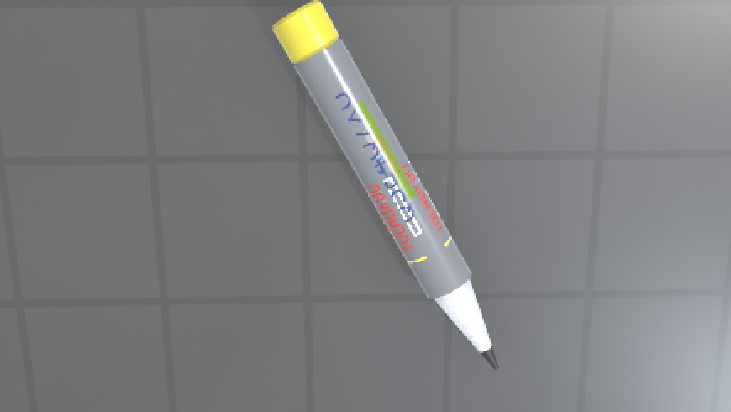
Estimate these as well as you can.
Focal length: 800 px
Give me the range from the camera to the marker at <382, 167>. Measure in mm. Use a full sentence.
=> Along the camera's viewing axis, the marker at <382, 167> is 232 mm out.
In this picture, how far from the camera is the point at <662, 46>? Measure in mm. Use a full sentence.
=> From where the picture was taken, the point at <662, 46> is about 241 mm away.
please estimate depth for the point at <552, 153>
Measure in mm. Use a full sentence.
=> From where the picture was taken, the point at <552, 153> is about 248 mm away.
